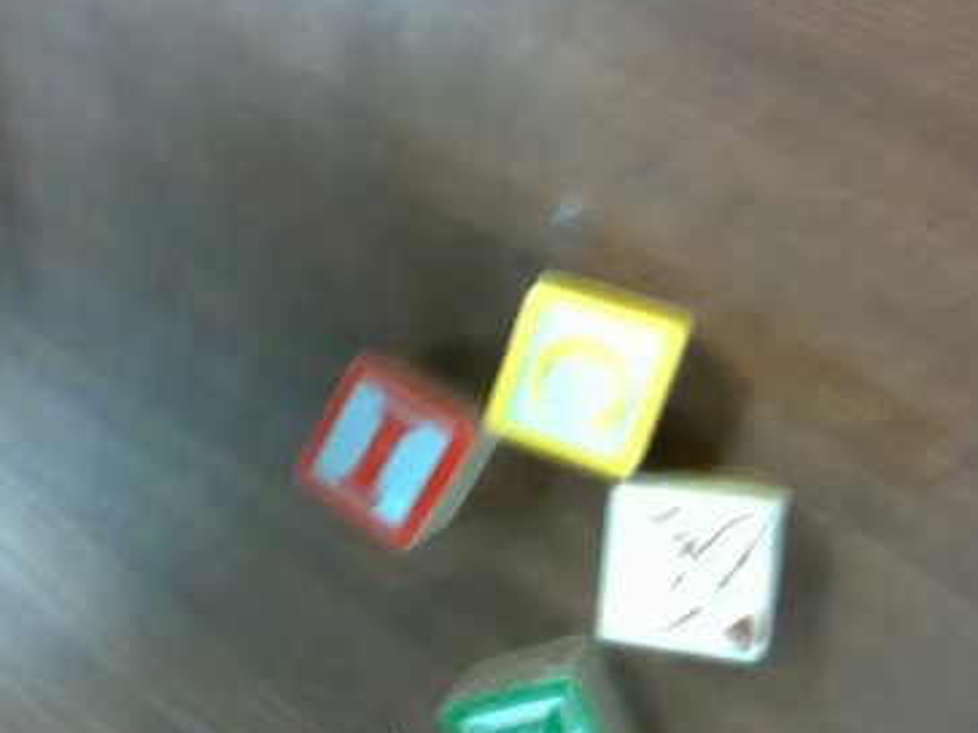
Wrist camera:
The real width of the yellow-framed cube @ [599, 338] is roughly 3cm.
